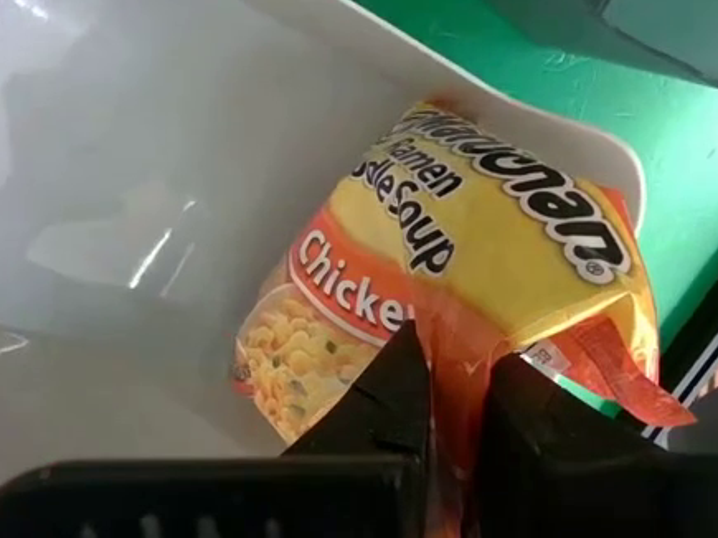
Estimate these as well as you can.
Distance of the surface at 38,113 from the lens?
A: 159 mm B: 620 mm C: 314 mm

A

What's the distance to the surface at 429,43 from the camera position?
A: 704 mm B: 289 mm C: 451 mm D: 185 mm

D

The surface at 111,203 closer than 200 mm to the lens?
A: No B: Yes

B

